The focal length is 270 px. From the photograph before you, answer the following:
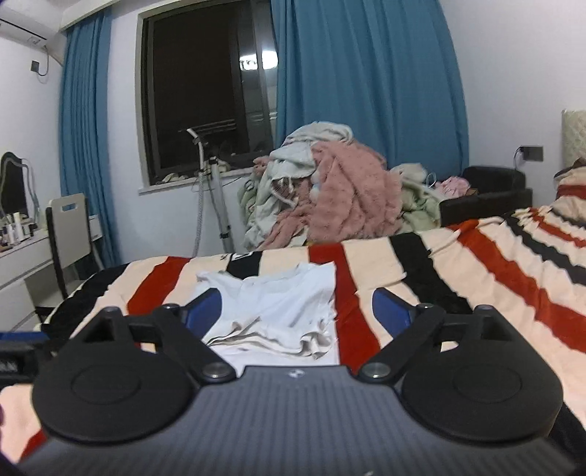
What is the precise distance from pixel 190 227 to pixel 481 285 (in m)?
1.725

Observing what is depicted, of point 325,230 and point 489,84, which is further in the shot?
point 489,84

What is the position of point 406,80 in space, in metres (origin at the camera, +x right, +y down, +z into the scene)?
(0.766, -1.038, 1.611)

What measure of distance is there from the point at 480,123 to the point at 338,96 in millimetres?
1056

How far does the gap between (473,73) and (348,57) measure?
93.4 cm

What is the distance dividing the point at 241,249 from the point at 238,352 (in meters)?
1.330

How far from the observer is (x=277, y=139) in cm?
165.6

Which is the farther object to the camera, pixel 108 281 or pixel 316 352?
pixel 108 281

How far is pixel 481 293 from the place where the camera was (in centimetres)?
42.4

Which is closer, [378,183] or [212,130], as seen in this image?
[378,183]

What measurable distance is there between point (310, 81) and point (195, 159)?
0.963m

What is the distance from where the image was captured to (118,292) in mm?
524

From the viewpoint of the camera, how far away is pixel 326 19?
1468 mm

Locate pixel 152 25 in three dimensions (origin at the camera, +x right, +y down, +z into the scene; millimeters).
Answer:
(-1159, -1618, 1486)

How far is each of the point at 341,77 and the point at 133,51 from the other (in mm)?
1589

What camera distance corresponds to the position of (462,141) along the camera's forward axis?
5.667 feet

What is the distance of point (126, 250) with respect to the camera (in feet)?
5.805

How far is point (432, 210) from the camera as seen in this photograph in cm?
122.9

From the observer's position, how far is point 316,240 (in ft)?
3.859

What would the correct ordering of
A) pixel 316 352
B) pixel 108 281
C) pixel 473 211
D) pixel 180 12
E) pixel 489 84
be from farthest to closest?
pixel 180 12 > pixel 489 84 > pixel 473 211 > pixel 108 281 > pixel 316 352

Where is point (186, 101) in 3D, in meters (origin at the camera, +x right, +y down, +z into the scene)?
(-0.810, -0.914, 1.709)

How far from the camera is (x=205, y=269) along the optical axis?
0.644m

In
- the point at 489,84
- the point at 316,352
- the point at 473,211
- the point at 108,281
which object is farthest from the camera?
the point at 489,84
